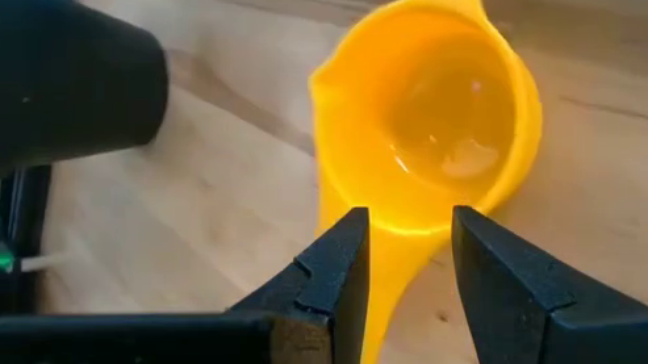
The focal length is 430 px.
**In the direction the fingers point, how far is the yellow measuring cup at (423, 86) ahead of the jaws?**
6.1cm

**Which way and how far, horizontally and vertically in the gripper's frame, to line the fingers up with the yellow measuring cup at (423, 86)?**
0.8cm right / 2.2cm up

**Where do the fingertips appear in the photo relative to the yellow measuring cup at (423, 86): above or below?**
below

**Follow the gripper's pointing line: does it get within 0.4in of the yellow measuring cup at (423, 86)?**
no

